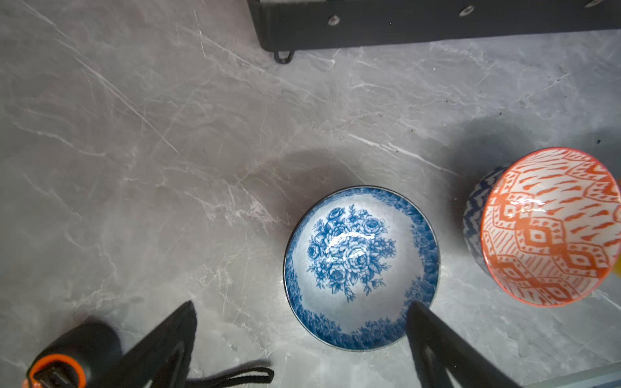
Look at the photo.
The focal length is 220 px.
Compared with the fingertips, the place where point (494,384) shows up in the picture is lower.
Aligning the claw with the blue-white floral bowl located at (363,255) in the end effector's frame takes 5.9 cm right and 5.8 cm down.
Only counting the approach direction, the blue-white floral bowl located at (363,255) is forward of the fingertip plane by 9.7 cm.
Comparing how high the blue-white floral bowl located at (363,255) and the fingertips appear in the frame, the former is higher.
